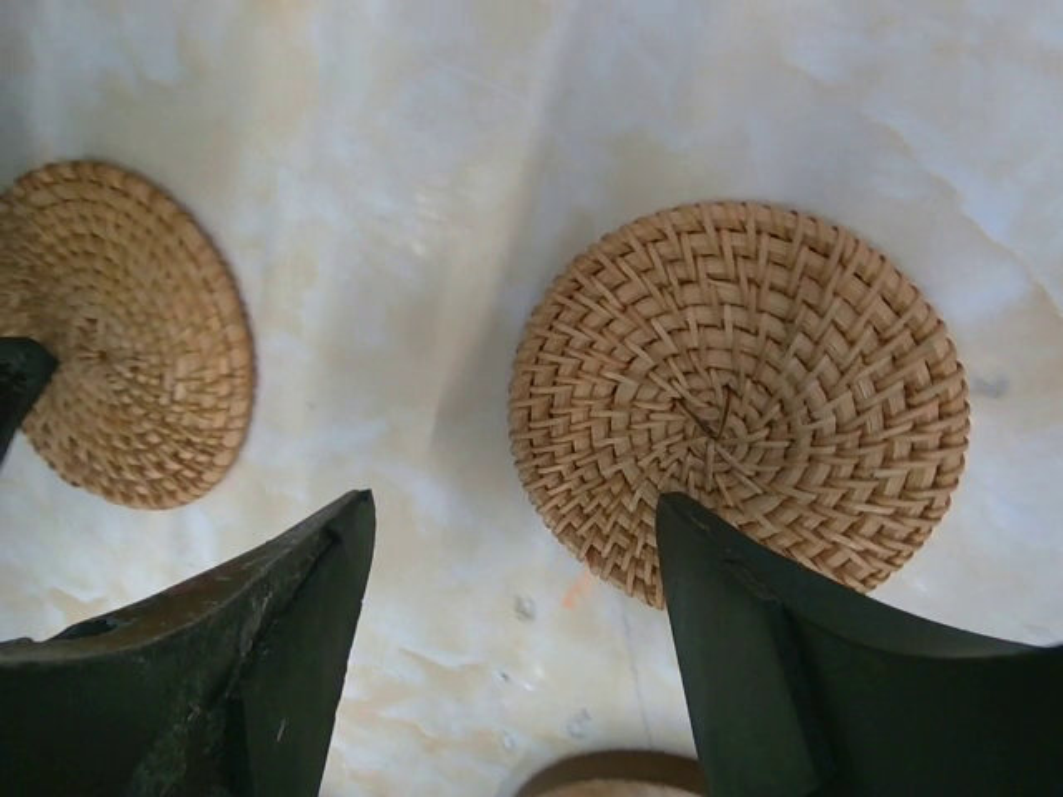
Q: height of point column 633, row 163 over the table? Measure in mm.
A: approx. 0 mm
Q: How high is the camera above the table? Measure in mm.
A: approx. 148 mm
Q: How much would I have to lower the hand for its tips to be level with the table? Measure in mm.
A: approx. 19 mm
